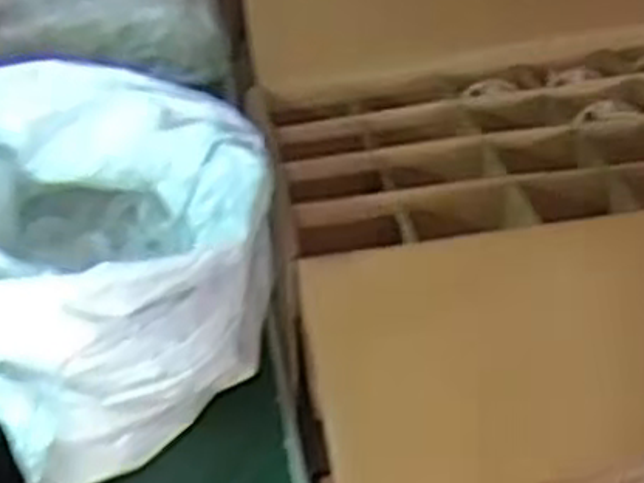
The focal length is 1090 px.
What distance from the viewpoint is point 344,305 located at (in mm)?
940

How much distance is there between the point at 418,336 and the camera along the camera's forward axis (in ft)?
3.095

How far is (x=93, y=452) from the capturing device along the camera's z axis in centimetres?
92.4

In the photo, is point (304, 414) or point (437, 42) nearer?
point (304, 414)

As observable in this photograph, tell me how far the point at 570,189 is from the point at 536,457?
261mm

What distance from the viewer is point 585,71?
1360mm

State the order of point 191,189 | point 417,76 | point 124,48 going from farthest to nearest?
point 124,48
point 417,76
point 191,189

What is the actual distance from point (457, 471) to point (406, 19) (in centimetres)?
78.3

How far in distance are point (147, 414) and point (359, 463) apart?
0.693 feet

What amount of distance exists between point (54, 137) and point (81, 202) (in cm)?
11.3

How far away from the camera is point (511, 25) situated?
161.0cm

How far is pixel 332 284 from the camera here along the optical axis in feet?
3.063

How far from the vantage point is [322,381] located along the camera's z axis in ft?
3.227

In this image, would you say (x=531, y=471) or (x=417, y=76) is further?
(x=417, y=76)

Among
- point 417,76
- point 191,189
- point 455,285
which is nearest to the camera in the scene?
point 455,285

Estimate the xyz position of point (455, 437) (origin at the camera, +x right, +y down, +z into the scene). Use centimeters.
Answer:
(12.2, 17.8, 97.7)

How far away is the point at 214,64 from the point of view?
5.016 feet

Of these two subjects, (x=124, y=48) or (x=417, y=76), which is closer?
(x=417, y=76)

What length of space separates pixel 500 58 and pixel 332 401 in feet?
1.953

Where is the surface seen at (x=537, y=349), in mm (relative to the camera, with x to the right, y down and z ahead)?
(190, 94, 943)

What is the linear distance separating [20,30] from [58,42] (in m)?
0.050

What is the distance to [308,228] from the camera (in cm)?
104.2

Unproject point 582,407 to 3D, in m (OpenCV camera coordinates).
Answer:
(0.237, 0.151, 0.971)
